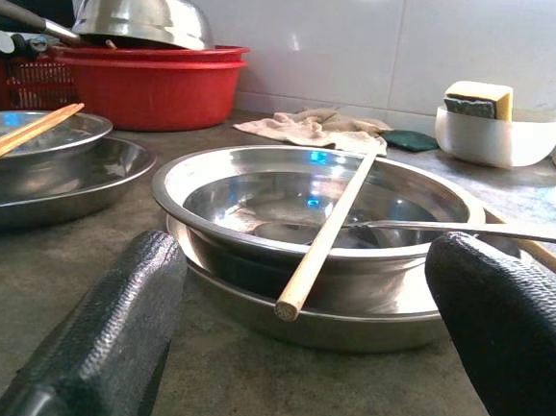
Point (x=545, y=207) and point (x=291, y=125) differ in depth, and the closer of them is point (x=545, y=207).
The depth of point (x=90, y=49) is 47.3 cm.
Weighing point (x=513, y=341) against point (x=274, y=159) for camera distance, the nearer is point (x=513, y=341).
